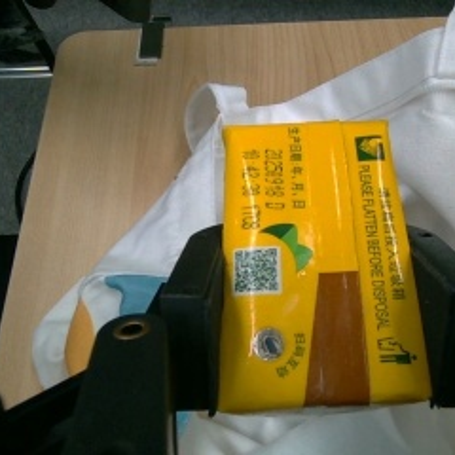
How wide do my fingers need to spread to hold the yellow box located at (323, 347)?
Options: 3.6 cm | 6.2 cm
3.6 cm
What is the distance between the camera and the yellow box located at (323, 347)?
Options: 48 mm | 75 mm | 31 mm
75 mm
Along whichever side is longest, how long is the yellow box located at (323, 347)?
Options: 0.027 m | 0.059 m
0.059 m
